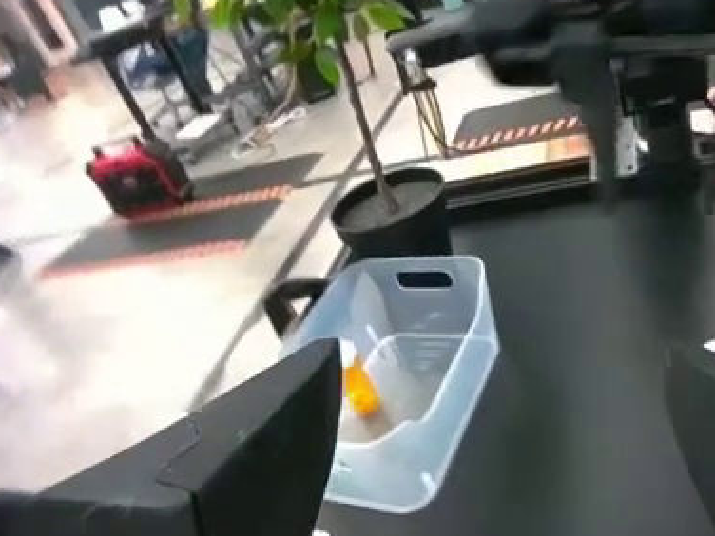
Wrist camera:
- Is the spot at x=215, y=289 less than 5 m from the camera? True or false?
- true
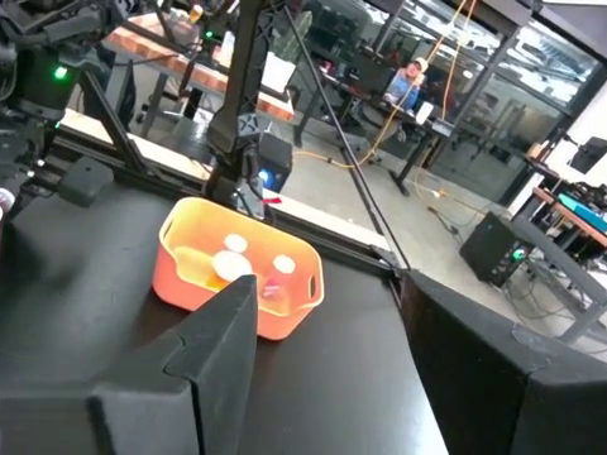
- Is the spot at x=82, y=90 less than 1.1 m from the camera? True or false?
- true
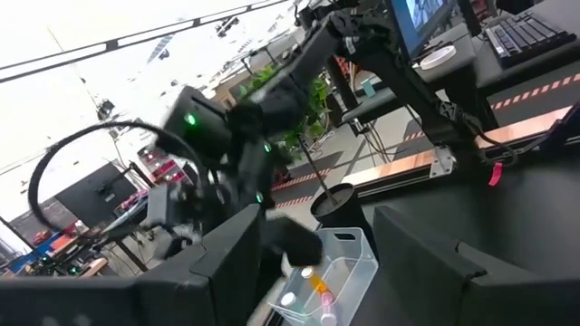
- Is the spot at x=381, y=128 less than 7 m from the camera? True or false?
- true
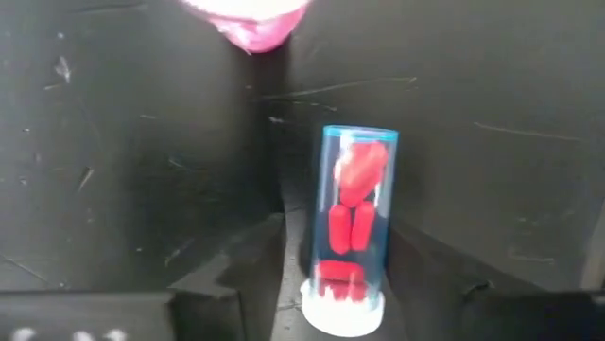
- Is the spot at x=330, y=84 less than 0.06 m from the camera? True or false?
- false
